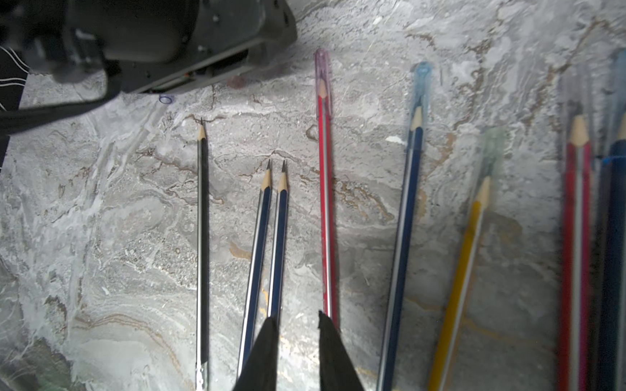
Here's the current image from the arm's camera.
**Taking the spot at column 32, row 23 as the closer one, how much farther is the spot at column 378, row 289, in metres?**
I'd say 0.060 metres.

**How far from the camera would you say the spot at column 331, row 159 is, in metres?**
Close to 0.155 metres.

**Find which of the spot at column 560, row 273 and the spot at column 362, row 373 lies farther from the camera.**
The spot at column 560, row 273 is the farther one.

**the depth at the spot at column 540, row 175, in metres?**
It's 0.119 metres away.

